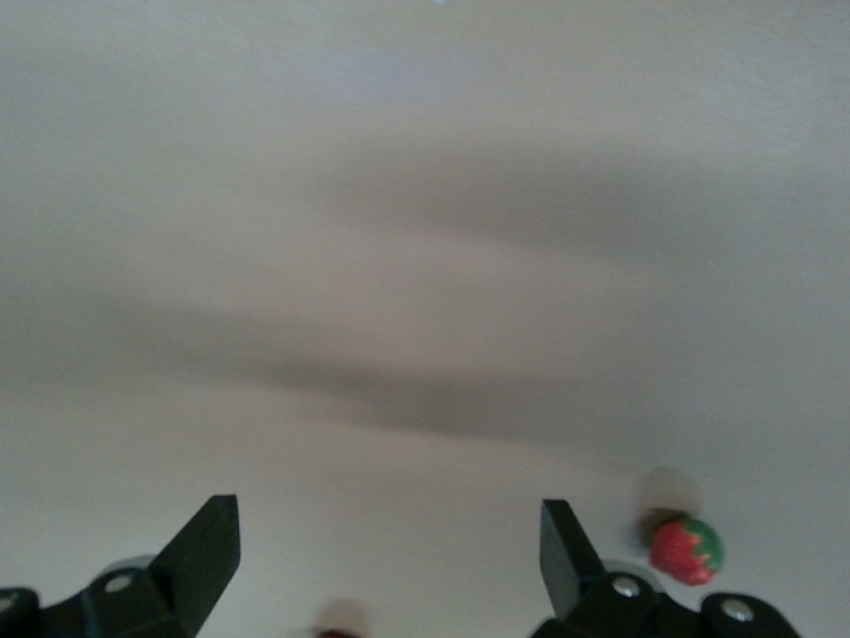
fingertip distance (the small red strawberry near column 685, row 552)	0.176 m.
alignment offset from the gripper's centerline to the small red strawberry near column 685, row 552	Right 0.141 m, down 0.066 m.
